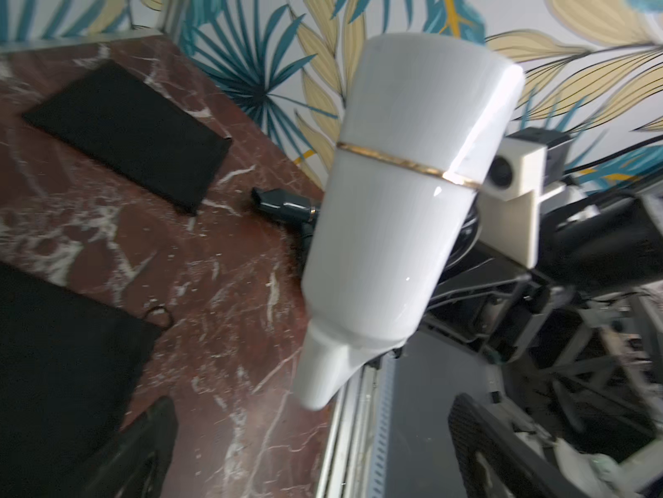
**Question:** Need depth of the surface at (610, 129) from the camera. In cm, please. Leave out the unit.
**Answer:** 60.1

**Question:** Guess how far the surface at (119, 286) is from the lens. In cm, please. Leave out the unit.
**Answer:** 34.2

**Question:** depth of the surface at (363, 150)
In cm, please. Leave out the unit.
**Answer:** 10.1

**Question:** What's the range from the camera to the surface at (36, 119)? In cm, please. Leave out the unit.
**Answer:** 35.6

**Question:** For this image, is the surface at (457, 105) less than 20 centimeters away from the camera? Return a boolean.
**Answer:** true

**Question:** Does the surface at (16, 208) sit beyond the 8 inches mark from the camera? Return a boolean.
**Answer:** true

